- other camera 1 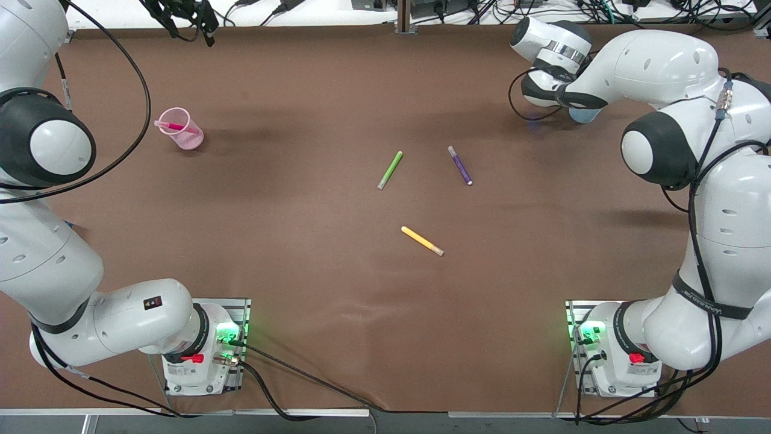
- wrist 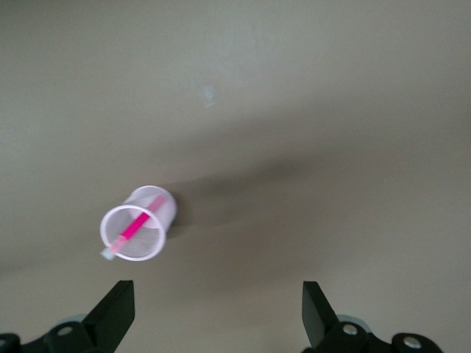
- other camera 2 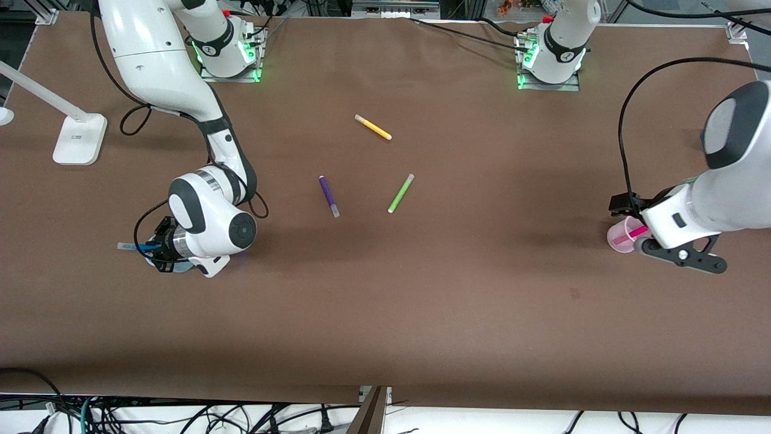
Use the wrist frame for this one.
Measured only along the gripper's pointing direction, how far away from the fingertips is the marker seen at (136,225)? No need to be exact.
27cm
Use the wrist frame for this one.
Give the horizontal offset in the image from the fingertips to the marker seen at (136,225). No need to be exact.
14cm left
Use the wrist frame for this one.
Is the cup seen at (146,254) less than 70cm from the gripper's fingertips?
Yes
